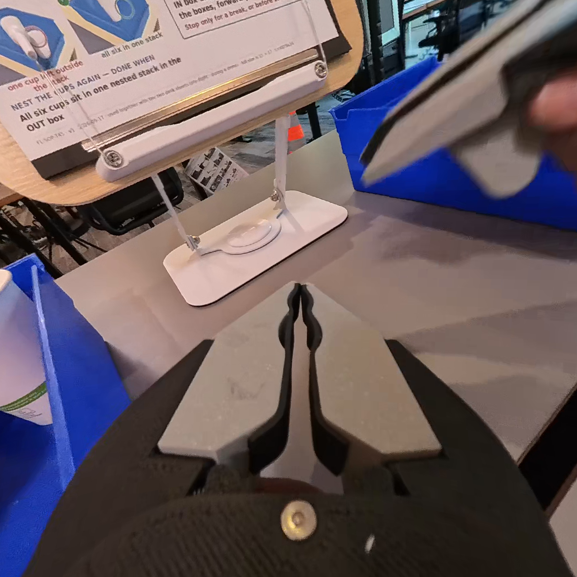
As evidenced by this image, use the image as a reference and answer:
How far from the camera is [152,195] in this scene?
1.783 metres

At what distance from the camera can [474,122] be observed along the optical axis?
12.4cm

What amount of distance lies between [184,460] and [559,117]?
0.170m

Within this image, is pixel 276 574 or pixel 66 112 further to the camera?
pixel 66 112

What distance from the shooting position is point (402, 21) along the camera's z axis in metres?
2.683

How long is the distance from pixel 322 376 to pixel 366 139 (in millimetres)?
345

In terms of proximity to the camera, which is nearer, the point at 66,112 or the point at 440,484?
the point at 440,484

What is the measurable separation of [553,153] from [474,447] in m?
0.166

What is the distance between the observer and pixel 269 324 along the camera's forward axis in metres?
0.102

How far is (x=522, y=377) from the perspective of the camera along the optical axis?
0.560 ft

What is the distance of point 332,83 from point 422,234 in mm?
172

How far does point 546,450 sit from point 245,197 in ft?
1.645

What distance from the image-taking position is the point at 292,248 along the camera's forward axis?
356 millimetres

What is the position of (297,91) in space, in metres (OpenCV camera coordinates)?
(0.009, -0.170, 0.276)

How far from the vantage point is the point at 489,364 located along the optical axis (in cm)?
18.3

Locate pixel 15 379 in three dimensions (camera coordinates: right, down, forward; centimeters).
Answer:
(-19.7, 6.7, 22.1)

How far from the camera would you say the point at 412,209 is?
349 millimetres

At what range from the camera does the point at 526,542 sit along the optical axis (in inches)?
1.78

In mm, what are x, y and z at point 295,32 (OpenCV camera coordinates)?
(8, -224, 284)

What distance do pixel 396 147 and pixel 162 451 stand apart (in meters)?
0.151
